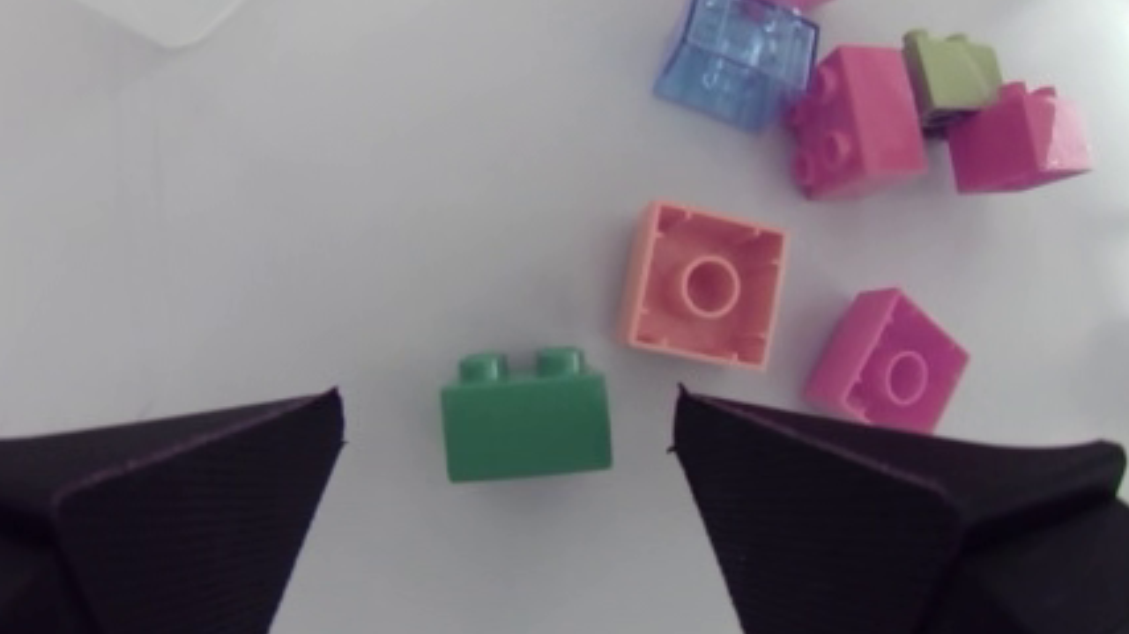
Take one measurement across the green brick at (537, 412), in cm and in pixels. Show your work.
True size ≈ 2.9 cm
Edges: (444, 421), (607, 406)
Size in pixels = √((607 - 444)² + (421 - 406)²) = 164 px
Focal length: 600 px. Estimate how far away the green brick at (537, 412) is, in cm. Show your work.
Depth = focal length · true size / size in pixels = 600 · 2.9 / 164 = 10.6 cm
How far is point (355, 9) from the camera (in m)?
0.152
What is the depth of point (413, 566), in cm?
13.6
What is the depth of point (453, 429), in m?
0.103
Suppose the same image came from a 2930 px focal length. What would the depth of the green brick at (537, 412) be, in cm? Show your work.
Depth = focal length · true size / size in pixels = 2930 · 2.9 / 164 = 51.8 cm
